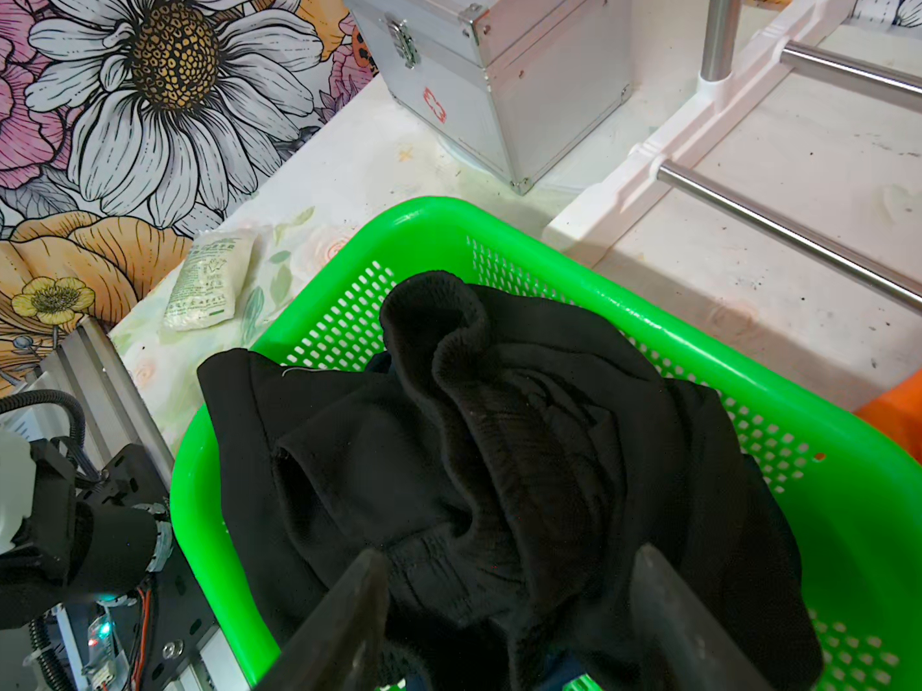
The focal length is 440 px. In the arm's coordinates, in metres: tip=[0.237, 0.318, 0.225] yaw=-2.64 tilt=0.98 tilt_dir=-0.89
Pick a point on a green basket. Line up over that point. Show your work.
Green basket: pixel (892, 568)
Where the gripper would land: (569, 570)
Gap right in the picture ≈ 0.131 m
Gap up in the picture ≈ 0.002 m
Picture right, in the arm's axes = (cos(yaw), sin(yaw)) = (cos(-2.64), sin(-2.64)) = (-0.877, -0.481)
Picture up, in the arm's axes = (-sin(yaw), cos(yaw)) = (0.481, -0.877)
Move = gap right × picture right + gap up × picture up = 0.131 × (-0.877, -0.481) + 0.002 × (0.481, -0.877) = (-0.114, -0.065) m
New position = tip + move = (0.237, 0.318) + (-0.114, -0.065) = (0.123, 0.253) m
Distance to move = √((-0.114)² + (-0.065)²) = 0.131 m
Lined up already (within 0.02 m)? 0.131 ≥ 0.02, so no
